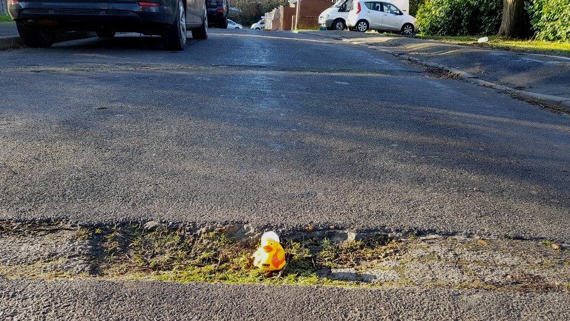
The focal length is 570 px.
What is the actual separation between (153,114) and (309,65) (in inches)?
176

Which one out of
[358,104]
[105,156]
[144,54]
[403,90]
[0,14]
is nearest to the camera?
[105,156]

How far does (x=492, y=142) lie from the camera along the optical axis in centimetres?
431

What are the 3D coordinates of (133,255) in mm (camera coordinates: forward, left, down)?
(2275, 609, 380)

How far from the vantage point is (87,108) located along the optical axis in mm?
4703

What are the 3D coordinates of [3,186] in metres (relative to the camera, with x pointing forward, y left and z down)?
(2.87, 1.42, 0.13)

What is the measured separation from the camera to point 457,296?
2.04 m

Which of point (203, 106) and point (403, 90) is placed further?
point (403, 90)

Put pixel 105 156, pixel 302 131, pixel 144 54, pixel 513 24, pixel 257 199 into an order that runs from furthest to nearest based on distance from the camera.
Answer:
pixel 513 24 → pixel 144 54 → pixel 302 131 → pixel 105 156 → pixel 257 199

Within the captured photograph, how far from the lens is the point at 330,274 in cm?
222

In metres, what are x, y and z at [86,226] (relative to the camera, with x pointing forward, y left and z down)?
(2.45, 0.86, 0.29)

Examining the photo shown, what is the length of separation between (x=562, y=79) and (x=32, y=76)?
6559 millimetres

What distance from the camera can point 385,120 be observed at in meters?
4.85

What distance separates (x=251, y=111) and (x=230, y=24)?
3724 centimetres

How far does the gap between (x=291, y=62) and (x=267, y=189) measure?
6187mm

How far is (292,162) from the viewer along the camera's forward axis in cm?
351

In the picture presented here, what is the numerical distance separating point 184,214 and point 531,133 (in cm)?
335

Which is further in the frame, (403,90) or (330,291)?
(403,90)

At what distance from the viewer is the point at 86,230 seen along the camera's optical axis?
243 centimetres

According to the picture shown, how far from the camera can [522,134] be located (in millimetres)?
4664

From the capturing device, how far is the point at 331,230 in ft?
8.34

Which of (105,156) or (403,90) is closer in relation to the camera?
(105,156)

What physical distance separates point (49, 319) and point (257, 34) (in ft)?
55.3
